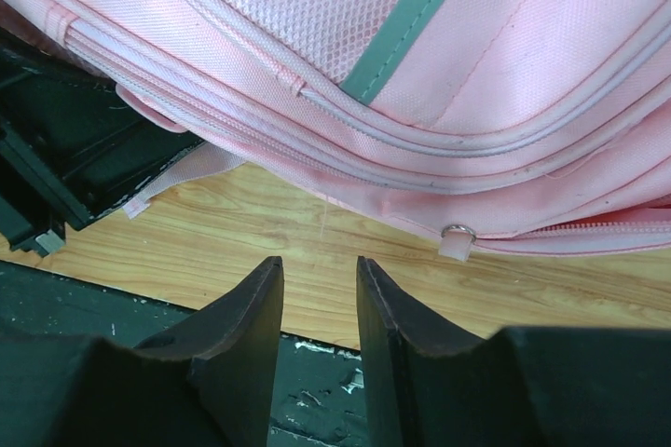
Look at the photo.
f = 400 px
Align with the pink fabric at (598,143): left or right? right
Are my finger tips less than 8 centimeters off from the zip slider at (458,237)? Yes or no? yes
